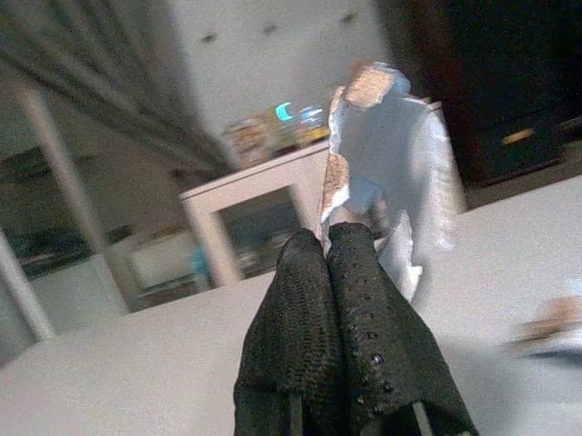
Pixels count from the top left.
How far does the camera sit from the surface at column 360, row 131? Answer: approx. 13.3 cm
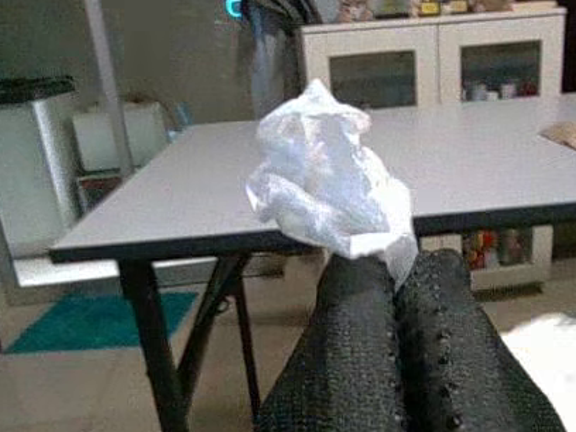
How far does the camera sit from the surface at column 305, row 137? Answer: approx. 9.4 cm
